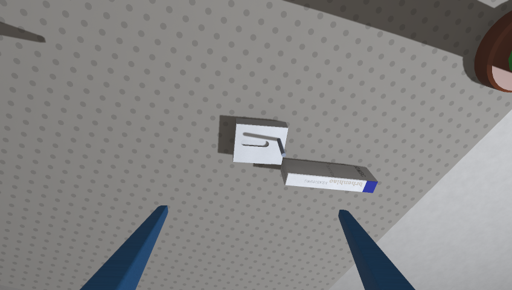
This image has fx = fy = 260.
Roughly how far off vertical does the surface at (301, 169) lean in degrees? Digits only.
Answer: 0
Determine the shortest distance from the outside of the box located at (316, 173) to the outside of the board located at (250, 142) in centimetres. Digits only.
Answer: 0.5
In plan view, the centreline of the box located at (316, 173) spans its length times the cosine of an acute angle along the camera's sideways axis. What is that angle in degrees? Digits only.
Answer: 9
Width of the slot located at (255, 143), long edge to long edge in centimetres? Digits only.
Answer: 0.8
